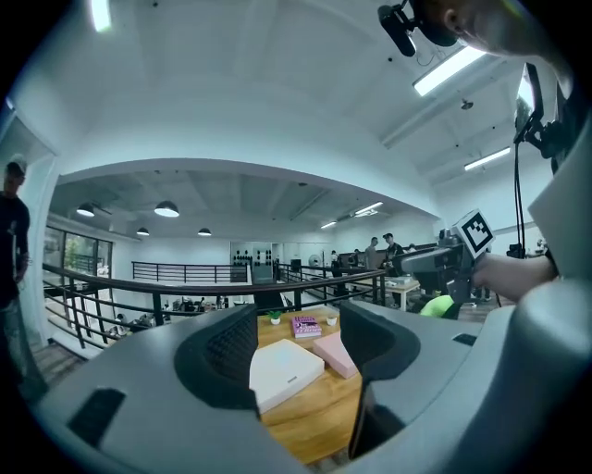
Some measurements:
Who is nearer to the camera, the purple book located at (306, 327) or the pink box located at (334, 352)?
pink box

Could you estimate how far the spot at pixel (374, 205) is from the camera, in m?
4.34

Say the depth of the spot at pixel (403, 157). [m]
2.56

